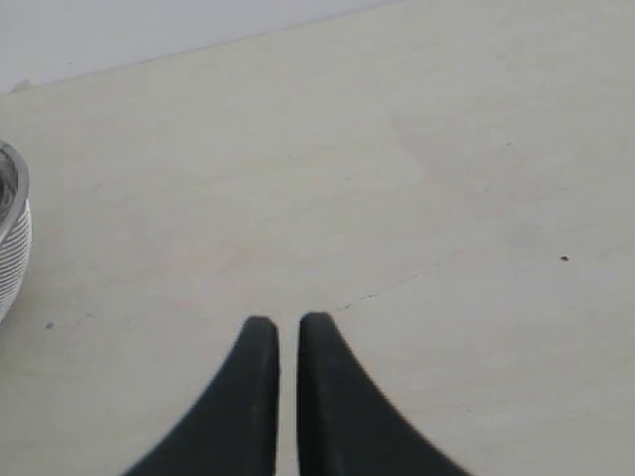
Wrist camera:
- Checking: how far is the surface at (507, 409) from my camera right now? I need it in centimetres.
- 28.7 centimetres
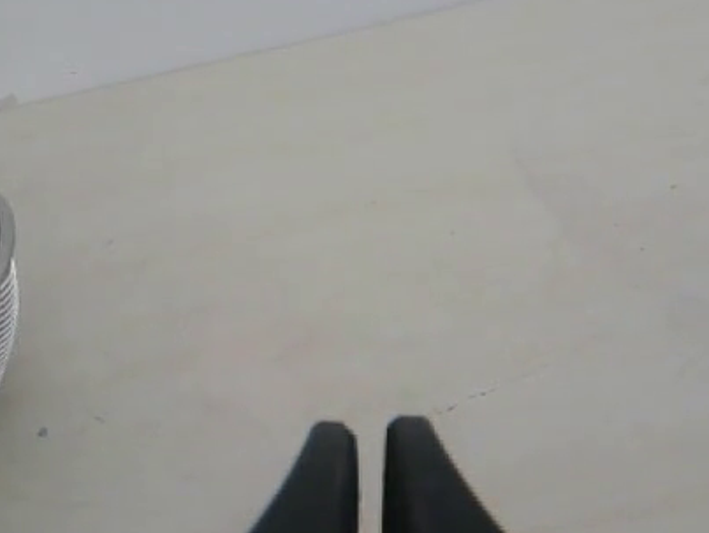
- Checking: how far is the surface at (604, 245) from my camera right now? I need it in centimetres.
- 40.2 centimetres
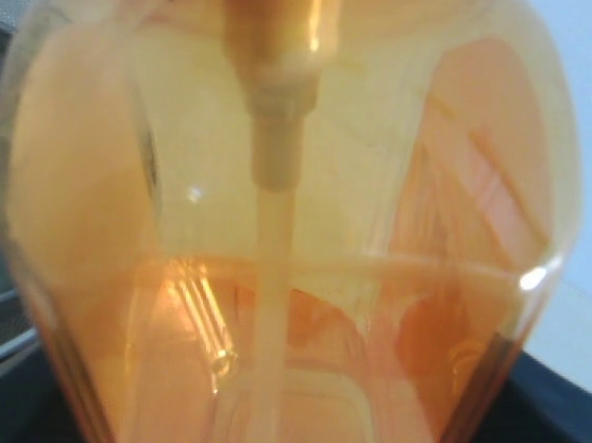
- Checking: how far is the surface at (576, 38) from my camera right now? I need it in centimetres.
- 39.0 centimetres
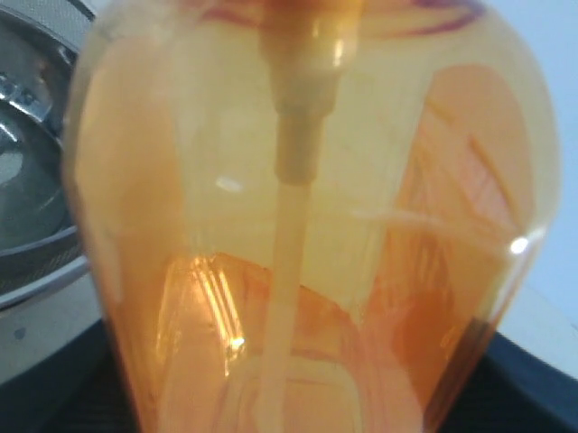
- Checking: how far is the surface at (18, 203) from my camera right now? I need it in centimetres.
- 20.7 centimetres
